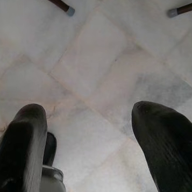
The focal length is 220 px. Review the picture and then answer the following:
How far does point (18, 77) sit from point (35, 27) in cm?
16.8

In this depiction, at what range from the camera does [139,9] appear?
2.379 ft

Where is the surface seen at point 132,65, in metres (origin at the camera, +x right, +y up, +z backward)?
(0.112, 0.096, -0.701)

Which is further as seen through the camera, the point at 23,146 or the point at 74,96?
the point at 74,96

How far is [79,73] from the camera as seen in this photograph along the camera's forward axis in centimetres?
67.6

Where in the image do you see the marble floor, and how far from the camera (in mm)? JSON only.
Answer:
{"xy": [121, 49], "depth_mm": 702}

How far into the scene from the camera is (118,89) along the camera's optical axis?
68.7 centimetres

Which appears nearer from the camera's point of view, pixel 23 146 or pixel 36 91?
pixel 23 146

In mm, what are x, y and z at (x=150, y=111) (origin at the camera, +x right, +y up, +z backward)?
(21, -6, -89)

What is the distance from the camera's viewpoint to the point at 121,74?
2.275 ft

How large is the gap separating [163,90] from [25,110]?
66.2 cm

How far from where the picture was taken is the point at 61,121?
653mm

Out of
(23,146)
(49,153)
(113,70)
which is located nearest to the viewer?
(23,146)

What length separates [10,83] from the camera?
0.643 meters

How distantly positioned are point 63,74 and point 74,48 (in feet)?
0.294

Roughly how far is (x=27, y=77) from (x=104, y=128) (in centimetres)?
28.3

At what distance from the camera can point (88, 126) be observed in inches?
26.11

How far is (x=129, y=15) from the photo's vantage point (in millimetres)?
718
